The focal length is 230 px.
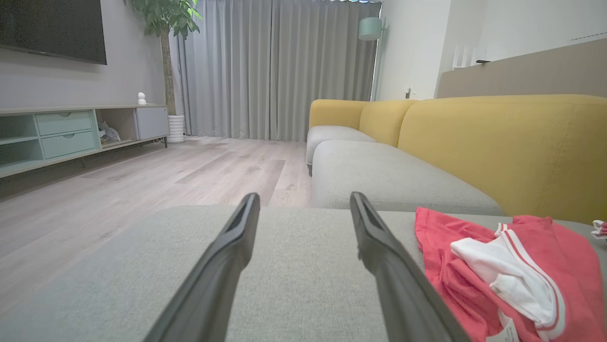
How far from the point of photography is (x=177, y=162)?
85.28 inches

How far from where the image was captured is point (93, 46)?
1917 mm

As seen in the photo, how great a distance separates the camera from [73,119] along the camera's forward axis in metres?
1.574

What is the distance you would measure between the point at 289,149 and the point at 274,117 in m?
0.869

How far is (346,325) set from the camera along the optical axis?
233mm

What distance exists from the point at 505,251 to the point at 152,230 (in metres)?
0.520

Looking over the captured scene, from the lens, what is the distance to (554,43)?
3.490 feet

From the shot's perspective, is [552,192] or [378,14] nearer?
[552,192]

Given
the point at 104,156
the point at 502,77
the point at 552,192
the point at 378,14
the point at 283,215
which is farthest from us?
the point at 378,14

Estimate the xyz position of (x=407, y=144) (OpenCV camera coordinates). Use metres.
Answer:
(0.686, -0.244, 1.531)

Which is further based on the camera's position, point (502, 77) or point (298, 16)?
point (298, 16)

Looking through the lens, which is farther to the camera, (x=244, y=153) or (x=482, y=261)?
(x=244, y=153)

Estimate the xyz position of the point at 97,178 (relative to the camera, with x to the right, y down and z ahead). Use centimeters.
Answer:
(-150.1, -1.9, 163.6)

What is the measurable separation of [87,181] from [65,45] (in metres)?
1.121

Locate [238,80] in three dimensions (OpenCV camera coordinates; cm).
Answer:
(-97.9, -152.5, 348.0)

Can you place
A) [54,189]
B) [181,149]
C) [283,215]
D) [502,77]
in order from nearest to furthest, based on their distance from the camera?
1. [283,215]
2. [502,77]
3. [54,189]
4. [181,149]

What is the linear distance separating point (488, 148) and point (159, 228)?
1044 millimetres

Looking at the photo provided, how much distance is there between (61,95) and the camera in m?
1.783

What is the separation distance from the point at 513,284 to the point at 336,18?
12.617ft

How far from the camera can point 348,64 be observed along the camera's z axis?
11.163 ft

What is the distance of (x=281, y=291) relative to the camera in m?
0.270

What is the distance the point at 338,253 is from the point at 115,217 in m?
1.290

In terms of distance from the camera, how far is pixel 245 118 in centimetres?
363.6
